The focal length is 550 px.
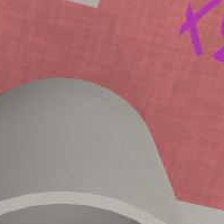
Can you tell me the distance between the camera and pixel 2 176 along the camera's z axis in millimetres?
124

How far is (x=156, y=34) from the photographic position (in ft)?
0.60

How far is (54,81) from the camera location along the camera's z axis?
18.1cm

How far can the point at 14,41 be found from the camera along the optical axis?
7.05 inches

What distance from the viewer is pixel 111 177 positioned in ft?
0.41

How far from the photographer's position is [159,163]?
6.36 inches

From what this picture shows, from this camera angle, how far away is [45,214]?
0.654 ft

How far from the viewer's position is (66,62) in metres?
0.18
